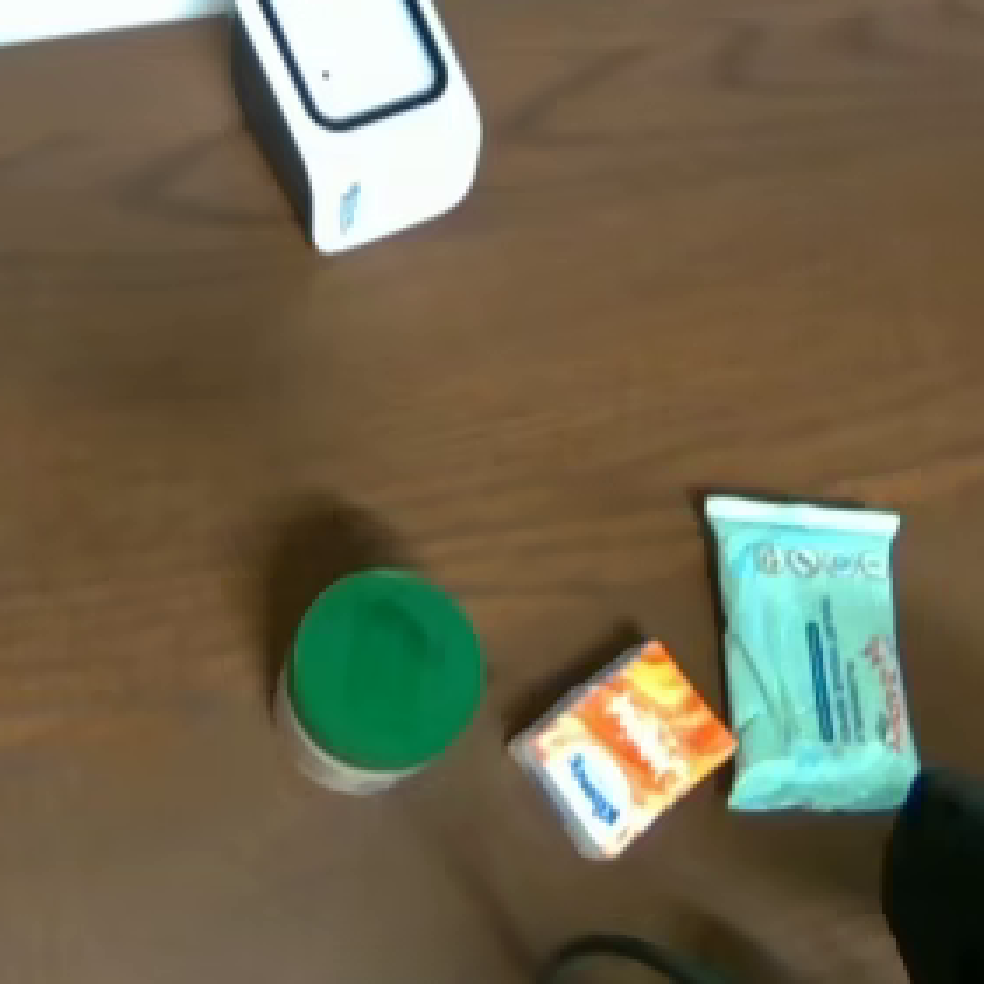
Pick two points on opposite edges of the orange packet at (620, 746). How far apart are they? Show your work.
Actual size ≈ 5.5 cm
Edge pixels: (578, 692), (668, 808)
Size in pixels = √((668 − 578)² + (808 − 692)²) = 147 px
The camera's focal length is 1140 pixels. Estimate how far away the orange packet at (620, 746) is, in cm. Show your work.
Depth = focal length × actual size ÷ size in pixels = 1140 × 5.5 ÷ 147 = 42.7 cm
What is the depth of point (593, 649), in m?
0.485
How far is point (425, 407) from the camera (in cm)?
52.4
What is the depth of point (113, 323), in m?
0.522
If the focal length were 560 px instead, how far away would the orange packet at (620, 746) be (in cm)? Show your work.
Depth = focal length × actual size ÷ size in pixels = 560 × 5.5 ÷ 147 = 21.0 cm
